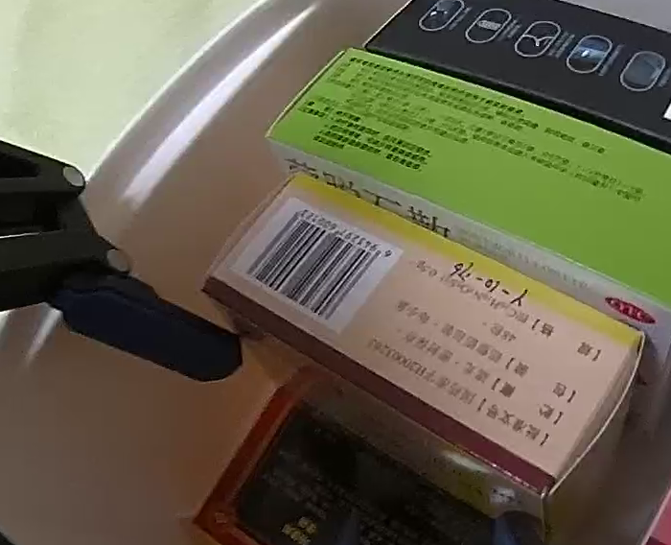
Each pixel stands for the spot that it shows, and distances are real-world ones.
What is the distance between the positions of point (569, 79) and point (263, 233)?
0.293ft

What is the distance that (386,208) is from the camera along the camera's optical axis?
17.8cm

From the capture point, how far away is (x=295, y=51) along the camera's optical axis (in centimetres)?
21.2

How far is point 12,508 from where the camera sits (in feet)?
0.574

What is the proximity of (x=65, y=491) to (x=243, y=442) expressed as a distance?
69mm

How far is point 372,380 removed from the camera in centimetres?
15.7

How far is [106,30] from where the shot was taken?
0.460 m

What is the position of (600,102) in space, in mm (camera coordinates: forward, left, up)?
(167, -65, 44)

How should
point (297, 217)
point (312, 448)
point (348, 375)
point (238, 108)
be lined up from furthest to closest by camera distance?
1. point (312, 448)
2. point (238, 108)
3. point (297, 217)
4. point (348, 375)

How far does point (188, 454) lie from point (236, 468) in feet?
0.060

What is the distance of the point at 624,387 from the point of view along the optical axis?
0.453 feet

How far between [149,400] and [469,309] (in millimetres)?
112

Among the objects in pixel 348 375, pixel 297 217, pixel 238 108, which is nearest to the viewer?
pixel 348 375

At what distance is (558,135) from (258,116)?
9.0 centimetres

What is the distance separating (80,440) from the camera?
198 millimetres

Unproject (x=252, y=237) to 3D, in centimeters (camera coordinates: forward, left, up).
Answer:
(18.6, 2.2, 0.9)

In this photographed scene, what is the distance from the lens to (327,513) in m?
0.220

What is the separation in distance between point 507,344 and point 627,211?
41mm

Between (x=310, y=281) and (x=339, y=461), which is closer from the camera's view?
(x=310, y=281)

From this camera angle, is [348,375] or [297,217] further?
[297,217]

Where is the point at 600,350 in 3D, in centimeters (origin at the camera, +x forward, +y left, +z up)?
(14.2, -5.6, -1.6)

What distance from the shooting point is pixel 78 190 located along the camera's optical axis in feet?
0.585

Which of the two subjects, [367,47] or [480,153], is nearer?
[480,153]
